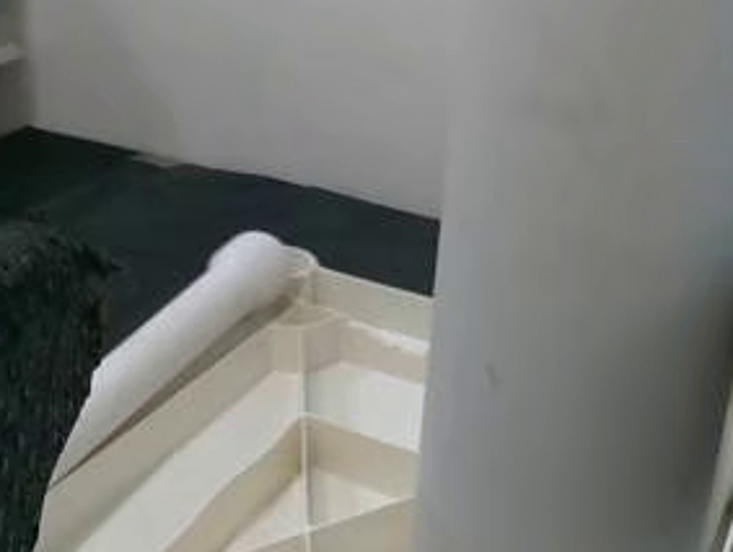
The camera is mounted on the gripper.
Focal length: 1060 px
Next: depth of pixel (211, 504) minus depth of the leg near (625, 193). (Unit: centimeters)
Answer: 38.7 centimeters
Which lies at the greater depth: pixel (9, 92) or pixel (692, 60)?
Answer: pixel (9, 92)
Identify whichever of pixel (226, 480) and pixel (597, 369) lies farther from the camera.
Answer: pixel (226, 480)
how far away is pixel (646, 522) from the camera in this shot
(Unit: centimeters)
Answer: 9.7 centimeters
distance camera pixel (568, 55)
(Unit: centimeters)
Answer: 8.3 centimeters
how far is pixel (9, 92) from the leg near (625, 193) in real life
(Unit: centimeters)
Answer: 92.7 centimeters
